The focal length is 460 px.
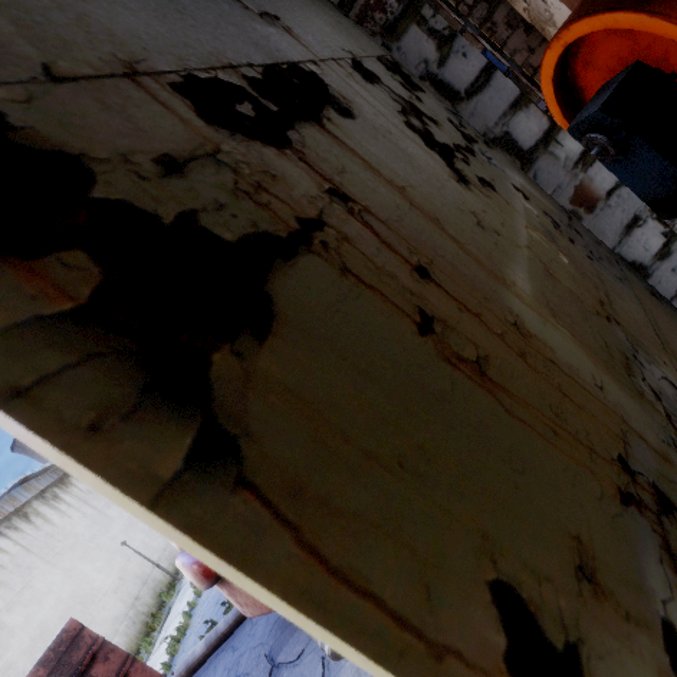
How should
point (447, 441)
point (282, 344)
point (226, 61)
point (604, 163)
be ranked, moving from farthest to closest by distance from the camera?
1. point (604, 163)
2. point (226, 61)
3. point (447, 441)
4. point (282, 344)

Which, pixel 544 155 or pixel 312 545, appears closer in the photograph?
pixel 312 545

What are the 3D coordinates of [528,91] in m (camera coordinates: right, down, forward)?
(11.04, -14.26, 28.77)

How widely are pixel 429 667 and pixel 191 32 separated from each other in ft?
3.99

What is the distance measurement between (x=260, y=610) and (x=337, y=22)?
7908mm

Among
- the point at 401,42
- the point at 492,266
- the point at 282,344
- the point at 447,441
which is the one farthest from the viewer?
the point at 401,42

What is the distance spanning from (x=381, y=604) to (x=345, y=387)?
0.80ft

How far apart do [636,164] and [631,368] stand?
524 centimetres

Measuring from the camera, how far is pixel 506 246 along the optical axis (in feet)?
4.69

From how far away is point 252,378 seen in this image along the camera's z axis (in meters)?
0.48

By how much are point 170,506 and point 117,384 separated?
12 cm

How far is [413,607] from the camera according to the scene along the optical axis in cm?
40

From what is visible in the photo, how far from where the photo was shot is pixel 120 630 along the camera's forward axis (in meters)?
17.7

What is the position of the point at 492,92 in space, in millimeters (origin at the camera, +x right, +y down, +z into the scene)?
(825, -1310, 2651)

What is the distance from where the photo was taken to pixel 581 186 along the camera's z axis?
8.93ft

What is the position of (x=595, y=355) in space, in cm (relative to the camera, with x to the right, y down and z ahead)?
(68, 5, 124)

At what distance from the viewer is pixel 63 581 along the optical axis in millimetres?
17980

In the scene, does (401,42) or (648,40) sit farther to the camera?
(648,40)

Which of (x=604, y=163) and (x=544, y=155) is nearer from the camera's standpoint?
(x=544, y=155)

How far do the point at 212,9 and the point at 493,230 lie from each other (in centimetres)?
97

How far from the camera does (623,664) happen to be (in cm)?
51

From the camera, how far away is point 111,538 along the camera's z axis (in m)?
21.7

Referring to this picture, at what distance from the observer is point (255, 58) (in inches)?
46.7
